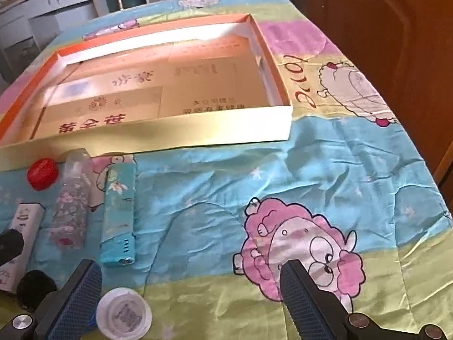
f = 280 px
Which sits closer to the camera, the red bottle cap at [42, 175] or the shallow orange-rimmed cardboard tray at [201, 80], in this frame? The red bottle cap, it seems.
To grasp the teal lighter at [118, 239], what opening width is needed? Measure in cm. About 2.1 centimetres, judging by the image.
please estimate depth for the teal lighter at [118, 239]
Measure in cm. Maybe 17.2 centimetres.
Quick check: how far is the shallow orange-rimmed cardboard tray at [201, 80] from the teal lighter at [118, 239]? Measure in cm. Somewhere around 18.6 centimetres.
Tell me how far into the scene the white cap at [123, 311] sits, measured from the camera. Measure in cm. About 14.5 centimetres.
